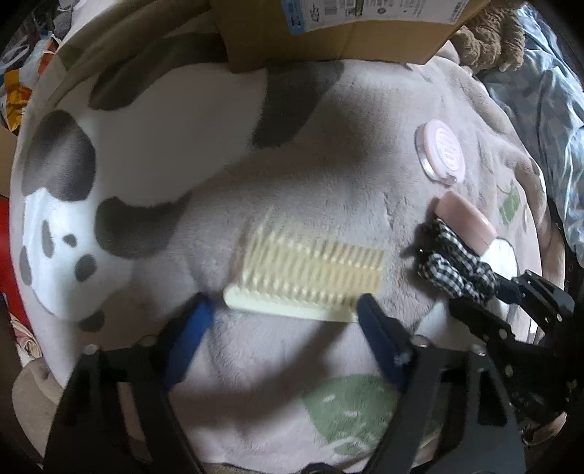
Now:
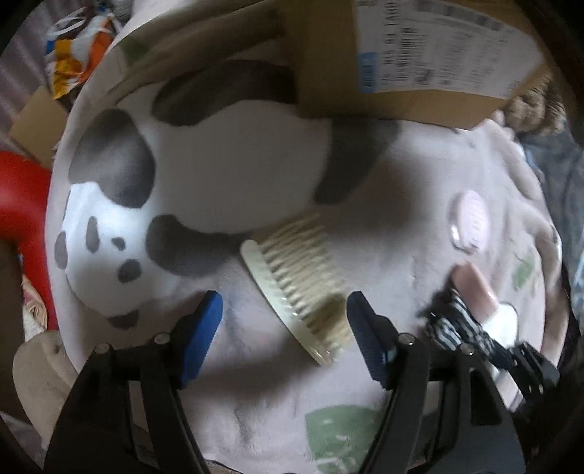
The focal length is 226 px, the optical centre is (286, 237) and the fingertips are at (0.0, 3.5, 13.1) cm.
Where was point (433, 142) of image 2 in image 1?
[382, 76]
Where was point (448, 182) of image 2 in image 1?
[408, 112]
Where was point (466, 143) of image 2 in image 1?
[421, 77]
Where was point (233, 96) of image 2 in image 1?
[164, 68]
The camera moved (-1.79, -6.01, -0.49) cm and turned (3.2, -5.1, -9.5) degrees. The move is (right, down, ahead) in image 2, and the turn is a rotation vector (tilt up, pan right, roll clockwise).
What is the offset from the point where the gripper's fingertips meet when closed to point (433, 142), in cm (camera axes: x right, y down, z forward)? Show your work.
Match in image 1: (382, 76)
Lens distortion: too large to triangulate
Estimated depth ~ 15.1 cm
Right of the camera ~ 12.6 cm
Down from the camera ~ -8.1 cm
From the fingertips = (right, down, depth) - fingertips = (12.6, -8.1, 15.1) - (0.0, 3.5, 13.1) = (12.6, -11.6, 2.0) cm
Between the fingers? no
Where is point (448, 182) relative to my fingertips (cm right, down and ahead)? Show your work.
Match in image 1: (408, 112)
Lens distortion: too large to triangulate
Estimated depth ~ 14.6 cm
Right of the camera ~ 13.3 cm
Down from the camera ~ -4.5 cm
From the fingertips = (right, down, depth) - fingertips = (13.3, -4.5, 14.6) - (0.0, 3.5, 13.1) = (13.3, -8.0, 1.5) cm
Between the fingers? no
